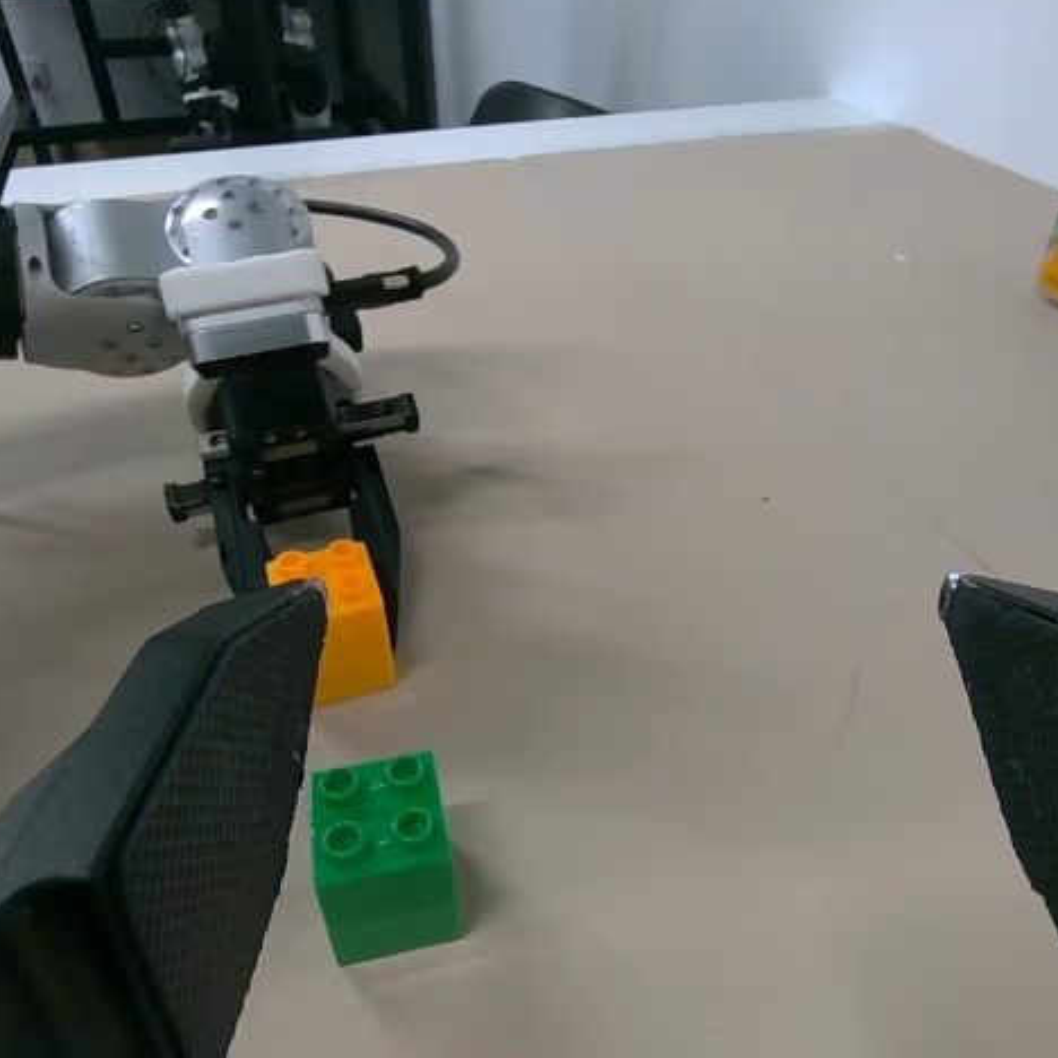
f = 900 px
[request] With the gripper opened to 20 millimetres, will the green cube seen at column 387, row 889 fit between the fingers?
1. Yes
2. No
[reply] 2
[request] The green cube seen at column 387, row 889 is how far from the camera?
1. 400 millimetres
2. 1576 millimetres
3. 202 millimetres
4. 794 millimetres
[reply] 3
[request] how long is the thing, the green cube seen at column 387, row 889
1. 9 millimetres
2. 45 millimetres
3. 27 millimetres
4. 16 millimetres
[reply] 2
